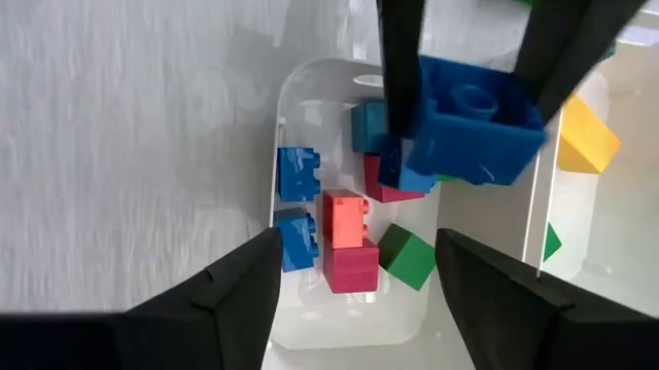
the yellow block at (585, 139) L/R:
Right
